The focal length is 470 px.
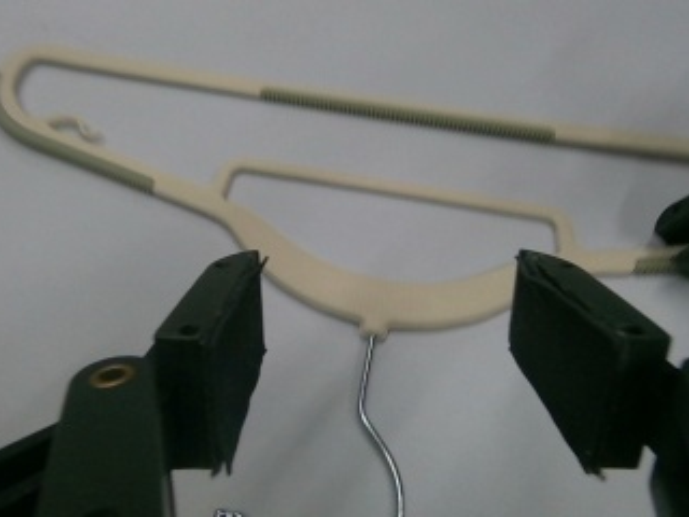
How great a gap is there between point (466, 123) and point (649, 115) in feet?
0.341

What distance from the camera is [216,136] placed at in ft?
0.724

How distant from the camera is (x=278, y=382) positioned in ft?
0.507

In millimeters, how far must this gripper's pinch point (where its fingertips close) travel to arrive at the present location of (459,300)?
72

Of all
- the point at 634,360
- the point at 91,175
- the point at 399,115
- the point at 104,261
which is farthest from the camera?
the point at 399,115

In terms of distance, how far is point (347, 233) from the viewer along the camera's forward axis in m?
0.193

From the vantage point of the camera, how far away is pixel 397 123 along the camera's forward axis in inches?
9.24

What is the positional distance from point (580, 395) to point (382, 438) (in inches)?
3.22

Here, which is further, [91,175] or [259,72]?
[259,72]

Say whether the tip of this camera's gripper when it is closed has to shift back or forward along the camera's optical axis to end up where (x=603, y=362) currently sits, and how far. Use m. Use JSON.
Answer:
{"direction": "back", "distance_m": 0.042}

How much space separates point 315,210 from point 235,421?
12.9 cm

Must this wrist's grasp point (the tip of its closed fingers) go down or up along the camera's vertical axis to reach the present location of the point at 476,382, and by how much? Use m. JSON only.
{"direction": "down", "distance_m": 0.034}

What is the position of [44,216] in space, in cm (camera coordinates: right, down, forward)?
(-12.2, -1.7, 18.8)

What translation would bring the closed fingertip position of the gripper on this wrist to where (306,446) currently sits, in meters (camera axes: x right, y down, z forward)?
(-0.020, 0.050, 0.030)

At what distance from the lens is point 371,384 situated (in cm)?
15.6

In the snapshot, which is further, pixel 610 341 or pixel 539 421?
pixel 539 421

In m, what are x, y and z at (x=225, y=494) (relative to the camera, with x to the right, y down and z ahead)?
(-0.035, 0.068, 0.134)

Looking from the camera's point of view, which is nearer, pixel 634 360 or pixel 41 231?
pixel 634 360

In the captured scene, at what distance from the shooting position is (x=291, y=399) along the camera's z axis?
0.498 ft

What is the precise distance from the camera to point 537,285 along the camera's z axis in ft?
0.294

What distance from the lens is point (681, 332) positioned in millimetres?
174

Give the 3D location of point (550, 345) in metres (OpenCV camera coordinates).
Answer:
(0.038, 0.016, 0.086)

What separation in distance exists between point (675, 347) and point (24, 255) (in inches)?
9.65

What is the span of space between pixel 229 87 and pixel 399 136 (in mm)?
93

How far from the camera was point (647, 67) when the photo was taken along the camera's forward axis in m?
0.279

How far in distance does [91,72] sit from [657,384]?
27.6cm

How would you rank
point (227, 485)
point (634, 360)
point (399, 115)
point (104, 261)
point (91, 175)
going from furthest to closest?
point (399, 115) → point (91, 175) → point (104, 261) → point (227, 485) → point (634, 360)
